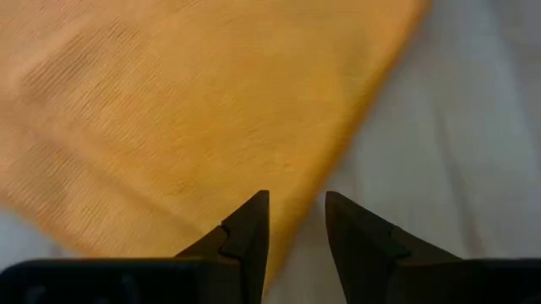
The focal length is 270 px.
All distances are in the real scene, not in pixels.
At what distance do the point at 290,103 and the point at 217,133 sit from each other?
4.0 cm

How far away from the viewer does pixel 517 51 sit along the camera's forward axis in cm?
15.1

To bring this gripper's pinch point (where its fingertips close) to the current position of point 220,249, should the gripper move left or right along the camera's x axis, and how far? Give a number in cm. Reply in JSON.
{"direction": "left", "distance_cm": 2.2}

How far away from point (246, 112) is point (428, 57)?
0.346ft

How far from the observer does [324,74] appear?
0.143 m

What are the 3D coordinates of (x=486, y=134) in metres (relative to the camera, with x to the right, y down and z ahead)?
(0.111, -0.010, 0.140)

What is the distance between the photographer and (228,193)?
12.9 cm

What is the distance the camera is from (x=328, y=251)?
0.127 m

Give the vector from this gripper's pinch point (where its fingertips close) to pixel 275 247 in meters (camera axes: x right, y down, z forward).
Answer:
(-0.009, 0.023, 0.016)

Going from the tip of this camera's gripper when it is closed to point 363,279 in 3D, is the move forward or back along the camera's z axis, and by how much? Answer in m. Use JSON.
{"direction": "back", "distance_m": 0.039}

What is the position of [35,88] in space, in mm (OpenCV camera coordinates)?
(-126, -35, 143)

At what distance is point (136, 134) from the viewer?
136mm

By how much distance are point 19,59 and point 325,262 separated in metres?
0.193

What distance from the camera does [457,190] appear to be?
0.134 m

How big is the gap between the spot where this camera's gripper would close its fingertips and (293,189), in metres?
0.019

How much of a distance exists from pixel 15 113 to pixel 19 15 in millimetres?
60

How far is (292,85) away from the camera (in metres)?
0.141

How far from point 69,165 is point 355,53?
0.156 meters

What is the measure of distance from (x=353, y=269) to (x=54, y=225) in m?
0.135

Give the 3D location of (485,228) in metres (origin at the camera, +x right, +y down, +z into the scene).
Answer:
(0.102, 0.036, 0.130)

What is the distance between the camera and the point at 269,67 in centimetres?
14.4

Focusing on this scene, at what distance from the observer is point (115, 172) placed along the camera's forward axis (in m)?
0.132
